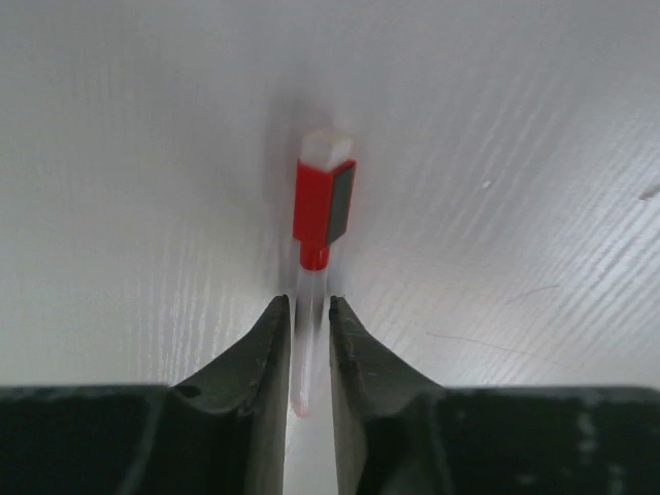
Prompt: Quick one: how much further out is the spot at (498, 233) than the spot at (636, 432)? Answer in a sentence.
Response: From the viewpoint, the spot at (498, 233) is farther than the spot at (636, 432) by approximately 10.6cm.

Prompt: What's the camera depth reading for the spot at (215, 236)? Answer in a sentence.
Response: Measured from the camera, the spot at (215, 236) is 14.0cm away.

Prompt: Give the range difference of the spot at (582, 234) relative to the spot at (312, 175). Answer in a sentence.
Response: The camera's distance to the spot at (582, 234) is greater than its distance to the spot at (312, 175) by 2.1cm.

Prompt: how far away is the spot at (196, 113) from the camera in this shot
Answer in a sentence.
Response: The distance between the camera and the spot at (196, 113) comes out to 11.7cm.

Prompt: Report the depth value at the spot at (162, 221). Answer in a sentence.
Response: The spot at (162, 221) is at a depth of 13.7cm.

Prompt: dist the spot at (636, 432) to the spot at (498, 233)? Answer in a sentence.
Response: The Euclidean distance from the spot at (636, 432) to the spot at (498, 233) measures 11.1cm.

